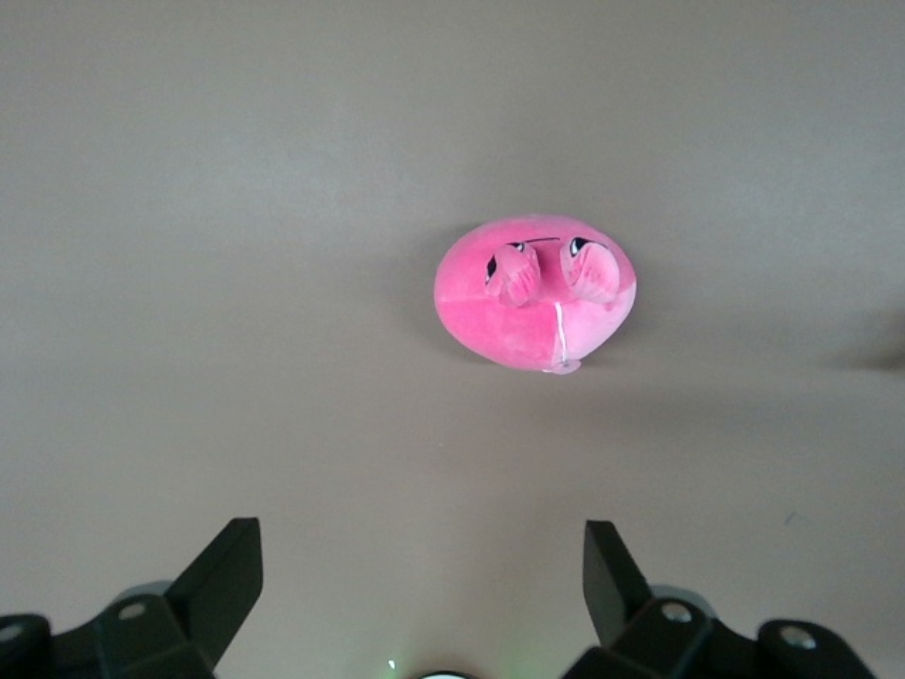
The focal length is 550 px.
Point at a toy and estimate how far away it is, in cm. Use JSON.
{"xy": [532, 289], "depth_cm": 44.1}
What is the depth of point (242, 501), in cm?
66.8
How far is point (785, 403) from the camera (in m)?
0.605
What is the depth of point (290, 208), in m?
0.601
